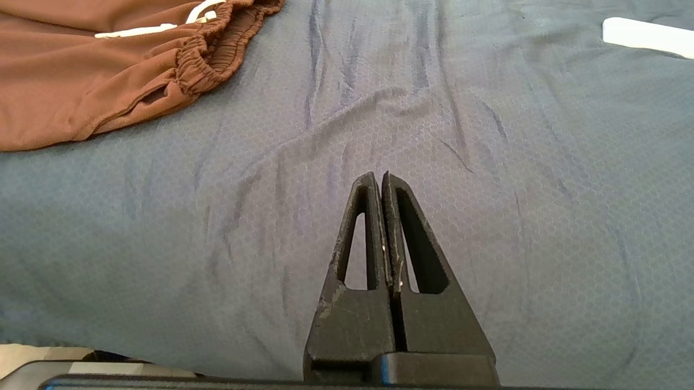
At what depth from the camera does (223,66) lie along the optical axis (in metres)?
0.363

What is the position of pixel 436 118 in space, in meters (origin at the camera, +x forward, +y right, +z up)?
(0.333, 0.083, 0.073)

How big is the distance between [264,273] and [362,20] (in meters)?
0.303

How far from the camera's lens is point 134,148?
31.9 centimetres

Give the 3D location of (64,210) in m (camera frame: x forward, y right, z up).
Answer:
(0.298, -0.244, -0.013)

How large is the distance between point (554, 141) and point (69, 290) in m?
0.443

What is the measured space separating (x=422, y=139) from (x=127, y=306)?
0.948 ft

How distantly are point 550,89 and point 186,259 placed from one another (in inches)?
14.45

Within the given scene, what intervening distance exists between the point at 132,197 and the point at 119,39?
0.189m

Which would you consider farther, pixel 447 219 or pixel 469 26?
pixel 469 26

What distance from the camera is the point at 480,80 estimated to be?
1.147ft

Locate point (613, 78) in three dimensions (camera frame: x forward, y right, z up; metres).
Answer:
(0.333, 0.255, 0.113)

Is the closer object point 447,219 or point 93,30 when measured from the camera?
point 447,219

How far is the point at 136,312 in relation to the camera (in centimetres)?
28.0

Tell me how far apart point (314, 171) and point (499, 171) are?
15.9cm

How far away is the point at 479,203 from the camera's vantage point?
0.955ft

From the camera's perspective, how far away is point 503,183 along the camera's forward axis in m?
0.295

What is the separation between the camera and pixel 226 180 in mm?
295

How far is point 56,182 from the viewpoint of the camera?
30.4 cm

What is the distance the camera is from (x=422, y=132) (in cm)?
32.6
